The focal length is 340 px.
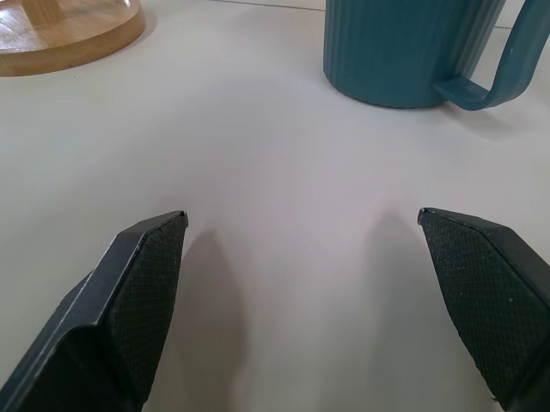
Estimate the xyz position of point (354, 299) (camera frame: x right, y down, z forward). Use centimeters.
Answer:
(2.5, 2.8, 10.0)

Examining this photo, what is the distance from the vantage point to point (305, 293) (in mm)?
103

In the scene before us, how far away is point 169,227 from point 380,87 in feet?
0.424

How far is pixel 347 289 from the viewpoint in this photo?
10.3 centimetres

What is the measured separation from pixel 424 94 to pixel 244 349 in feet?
0.471

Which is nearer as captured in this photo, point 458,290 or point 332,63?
point 458,290

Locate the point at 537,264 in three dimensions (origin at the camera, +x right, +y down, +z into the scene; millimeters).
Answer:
(51, 11, 64)

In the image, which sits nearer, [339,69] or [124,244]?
[124,244]

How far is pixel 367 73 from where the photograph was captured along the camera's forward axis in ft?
0.539

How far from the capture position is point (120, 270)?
6.4 centimetres

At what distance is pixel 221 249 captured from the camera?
11.4 cm

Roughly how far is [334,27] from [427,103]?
59 millimetres

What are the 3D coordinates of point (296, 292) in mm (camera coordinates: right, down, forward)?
(8, 26, 103)

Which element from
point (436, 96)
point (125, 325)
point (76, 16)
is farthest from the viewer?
point (76, 16)

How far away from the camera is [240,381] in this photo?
0.086 meters

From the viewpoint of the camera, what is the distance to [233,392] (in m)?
0.084

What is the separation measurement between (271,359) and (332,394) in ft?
0.057

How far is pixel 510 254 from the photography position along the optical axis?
6.7 centimetres

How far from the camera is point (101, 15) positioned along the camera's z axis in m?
0.243

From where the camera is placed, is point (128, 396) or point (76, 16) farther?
point (76, 16)

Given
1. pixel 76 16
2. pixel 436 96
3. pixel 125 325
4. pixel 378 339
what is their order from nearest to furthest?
pixel 125 325
pixel 378 339
pixel 436 96
pixel 76 16

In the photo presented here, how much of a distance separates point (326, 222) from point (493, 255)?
59mm
